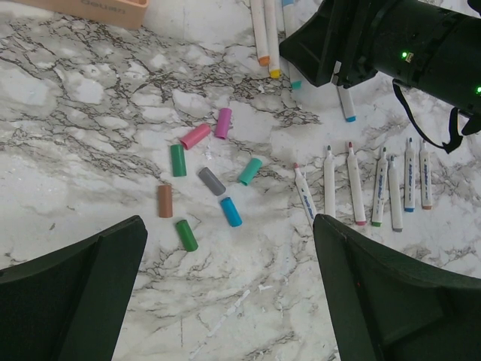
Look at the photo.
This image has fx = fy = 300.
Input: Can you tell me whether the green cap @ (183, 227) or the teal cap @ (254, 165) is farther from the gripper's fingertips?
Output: the teal cap
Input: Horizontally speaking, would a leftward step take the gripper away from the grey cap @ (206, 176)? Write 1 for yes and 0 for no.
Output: 0
